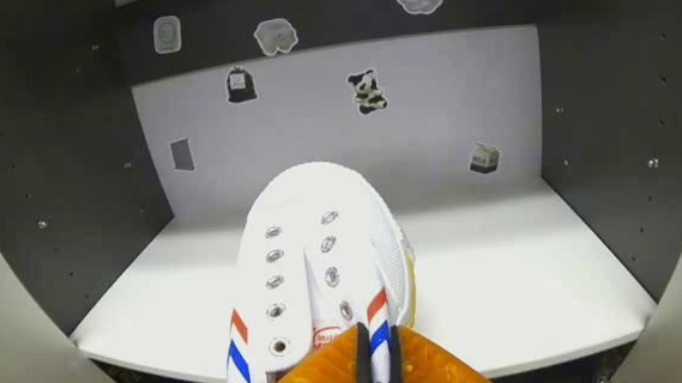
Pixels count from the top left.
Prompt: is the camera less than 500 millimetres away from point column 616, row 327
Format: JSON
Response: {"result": true}

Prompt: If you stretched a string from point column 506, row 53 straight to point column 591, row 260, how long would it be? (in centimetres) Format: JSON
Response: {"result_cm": 27.0}

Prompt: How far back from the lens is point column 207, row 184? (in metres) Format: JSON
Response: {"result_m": 0.495}

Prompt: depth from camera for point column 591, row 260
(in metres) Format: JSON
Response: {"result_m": 0.286}

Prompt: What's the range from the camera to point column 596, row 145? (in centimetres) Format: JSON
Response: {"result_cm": 28.9}

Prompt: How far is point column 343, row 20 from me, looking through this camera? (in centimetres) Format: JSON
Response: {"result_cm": 37.4}

